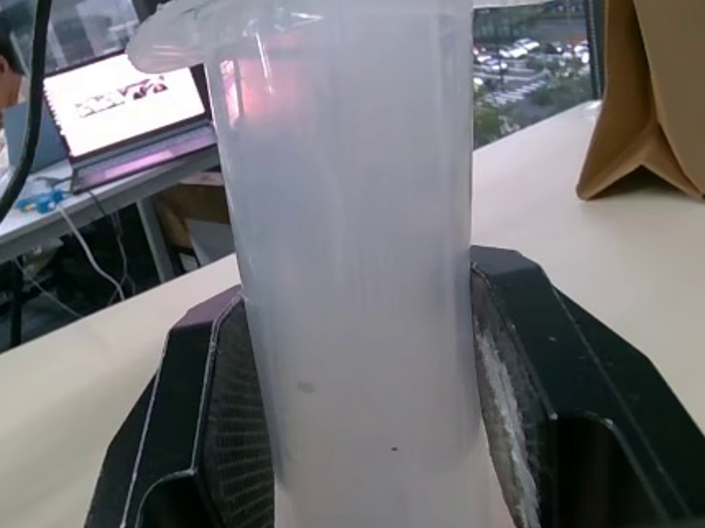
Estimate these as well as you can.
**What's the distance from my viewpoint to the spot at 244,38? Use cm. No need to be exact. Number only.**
8

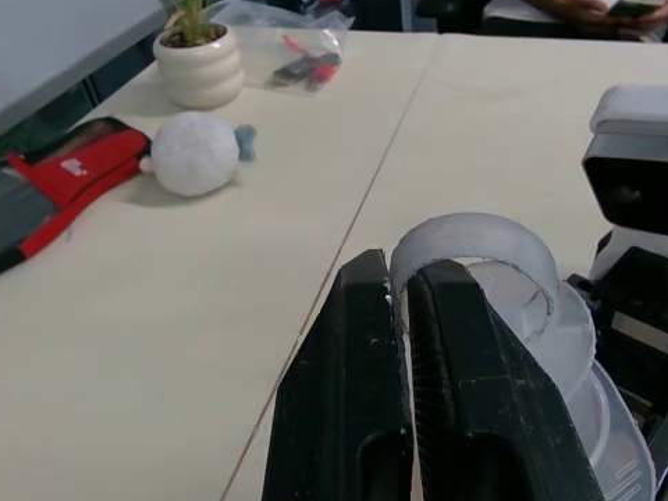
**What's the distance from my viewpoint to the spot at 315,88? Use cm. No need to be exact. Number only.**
65

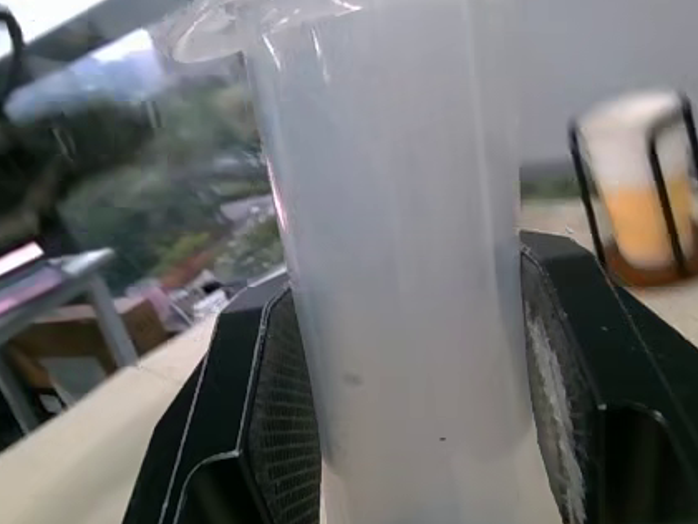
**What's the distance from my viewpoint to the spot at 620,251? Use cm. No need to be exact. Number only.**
51

